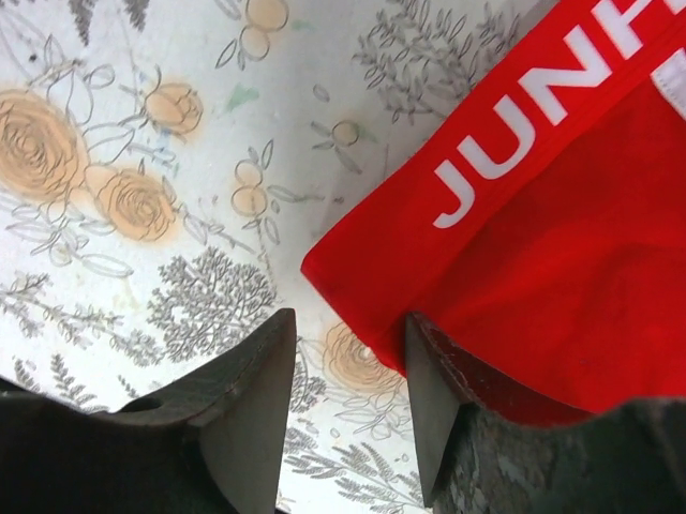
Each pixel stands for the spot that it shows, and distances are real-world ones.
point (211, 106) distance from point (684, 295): 16.7 centimeters
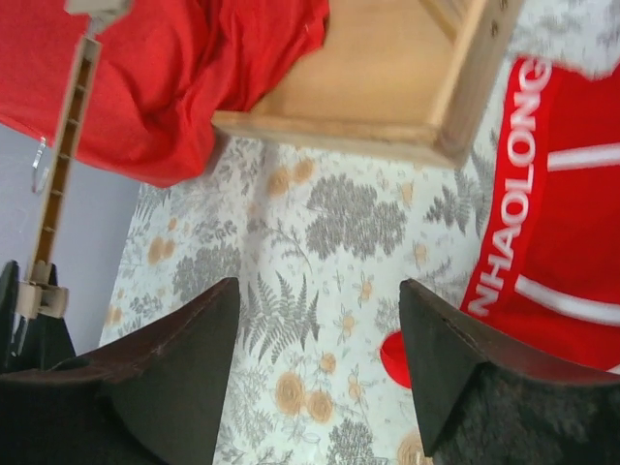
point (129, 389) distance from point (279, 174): 44.9 centimeters
